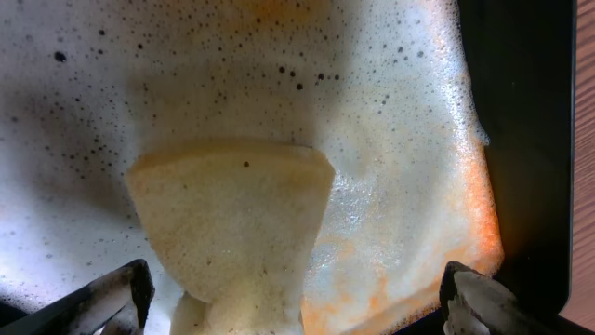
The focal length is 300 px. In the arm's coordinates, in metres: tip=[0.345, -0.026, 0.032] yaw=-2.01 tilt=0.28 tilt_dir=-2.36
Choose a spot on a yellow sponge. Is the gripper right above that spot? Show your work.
Yellow sponge: pixel (232, 223)
Spot straight below the gripper: (293, 274)
Error right in the image ≈ -0.017 m
Error up in the image ≈ 0.022 m
Image right, in the arm's axes = (cos(yaw), sin(yaw)) = (cos(-2.01), sin(-2.01)) = (-0.425, -0.905)
Image up, in the arm's axes = (-sin(yaw), cos(yaw)) = (0.905, -0.425)
Move = error right × image right + error up × image up = -0.017 × (-0.425, -0.905) + 0.022 × (0.905, -0.425) = (0.027, 0.006) m
Target = tip + move = (0.345, -0.026) + (0.027, 0.006) = (0.372, -0.020) m
Length of the move = √(0.027² + 0.006²) = 0.028 m
Lined up (within 0.02 m)? 0.028 ≥ 0.02, so no
